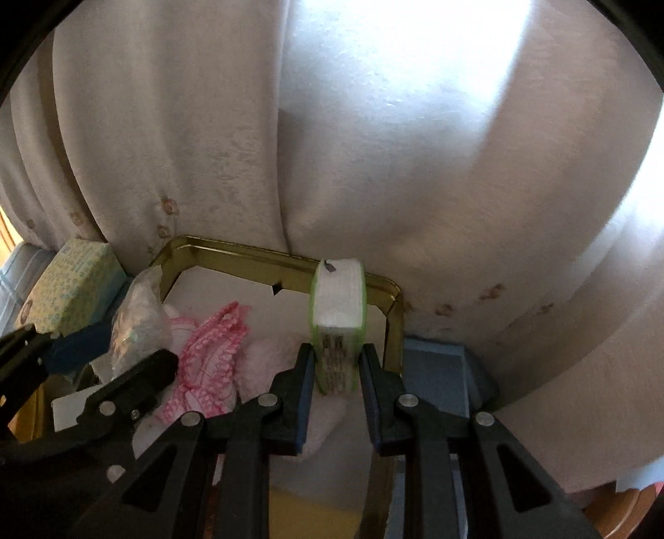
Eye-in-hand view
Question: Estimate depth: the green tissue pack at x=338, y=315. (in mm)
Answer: From where the picture was taken, the green tissue pack at x=338, y=315 is about 104 mm away.

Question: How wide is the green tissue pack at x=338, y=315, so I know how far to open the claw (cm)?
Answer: To fit around the green tissue pack at x=338, y=315, the fingers should spread 2.2 cm.

